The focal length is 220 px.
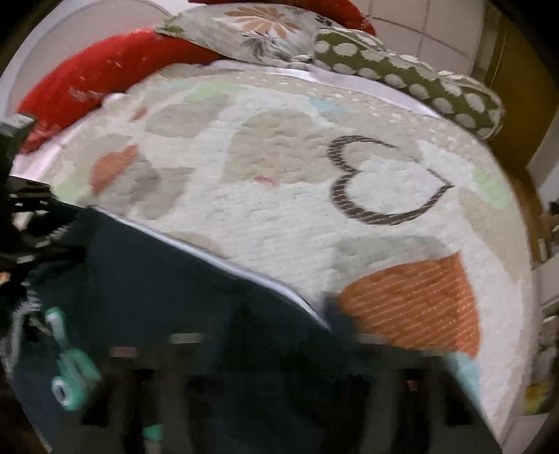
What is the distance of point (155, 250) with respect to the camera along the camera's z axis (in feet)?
0.426

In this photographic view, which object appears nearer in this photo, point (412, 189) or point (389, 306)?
point (389, 306)

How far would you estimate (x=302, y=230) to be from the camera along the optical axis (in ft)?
0.462

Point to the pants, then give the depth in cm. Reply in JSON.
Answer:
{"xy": [157, 279], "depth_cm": 12.0}

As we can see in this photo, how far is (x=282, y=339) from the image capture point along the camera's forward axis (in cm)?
10.4

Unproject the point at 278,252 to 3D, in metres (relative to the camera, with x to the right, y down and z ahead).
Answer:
(0.002, 0.007, 0.134)

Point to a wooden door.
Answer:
(517,70)

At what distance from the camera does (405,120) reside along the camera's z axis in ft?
0.714

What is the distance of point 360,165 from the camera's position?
0.545 feet

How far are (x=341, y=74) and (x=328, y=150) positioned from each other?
10.83 inches

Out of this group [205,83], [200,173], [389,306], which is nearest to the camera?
[389,306]

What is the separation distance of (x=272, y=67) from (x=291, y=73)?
59 mm

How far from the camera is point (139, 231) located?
0.137 m

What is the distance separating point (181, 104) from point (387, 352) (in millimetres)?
351

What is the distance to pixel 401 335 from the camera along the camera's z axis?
0.099 m

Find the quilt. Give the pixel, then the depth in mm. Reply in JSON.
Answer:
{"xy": [280, 210], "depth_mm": 150}

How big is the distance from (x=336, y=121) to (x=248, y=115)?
0.100 metres

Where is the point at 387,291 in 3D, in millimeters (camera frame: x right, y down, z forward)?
(67, 30, 114)

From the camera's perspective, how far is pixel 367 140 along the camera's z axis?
18.3 cm

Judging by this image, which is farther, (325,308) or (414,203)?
(414,203)
